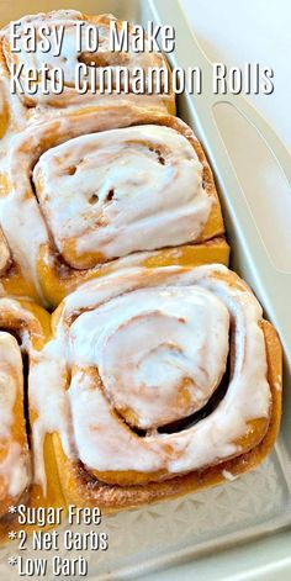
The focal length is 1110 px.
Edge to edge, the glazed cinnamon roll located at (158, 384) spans 0.083 m.
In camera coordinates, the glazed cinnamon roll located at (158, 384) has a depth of 0.377 m.
